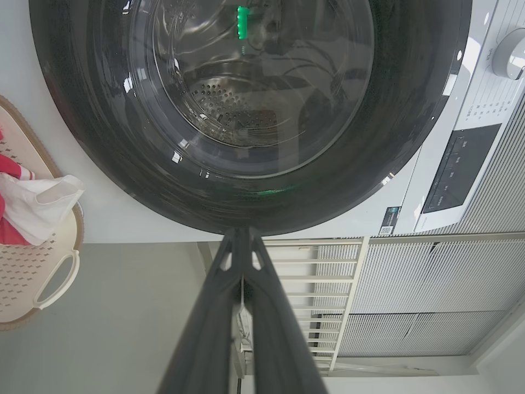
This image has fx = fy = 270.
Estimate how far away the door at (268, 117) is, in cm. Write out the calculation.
True size ≈ 49.0 cm
Opposite edges: (63, 117), (437, 117)
Size in pixels = 437 - 63 = 374 px
Distance from the camera = focal length × true size / size in pixels = 270 × 49.0 / 374 = 35.4 cm
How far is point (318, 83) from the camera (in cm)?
35.8
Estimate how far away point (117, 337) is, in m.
0.84
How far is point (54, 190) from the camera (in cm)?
41.8
